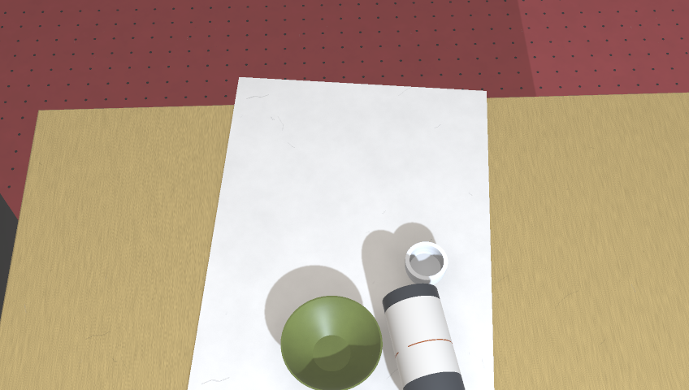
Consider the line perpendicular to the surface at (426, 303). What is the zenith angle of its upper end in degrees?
21°
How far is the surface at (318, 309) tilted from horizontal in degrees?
48°
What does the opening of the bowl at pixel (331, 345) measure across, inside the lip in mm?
107 millimeters
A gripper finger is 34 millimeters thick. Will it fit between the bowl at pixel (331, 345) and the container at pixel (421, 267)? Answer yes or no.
yes
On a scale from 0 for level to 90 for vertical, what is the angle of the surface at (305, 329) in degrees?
43°
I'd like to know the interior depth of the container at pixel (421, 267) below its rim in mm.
18 millimeters
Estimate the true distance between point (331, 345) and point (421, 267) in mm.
143 millimeters
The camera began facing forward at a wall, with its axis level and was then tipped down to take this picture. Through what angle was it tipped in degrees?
59°
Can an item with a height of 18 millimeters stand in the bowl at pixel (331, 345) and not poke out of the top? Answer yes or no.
yes
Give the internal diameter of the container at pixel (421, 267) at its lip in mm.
40 millimeters
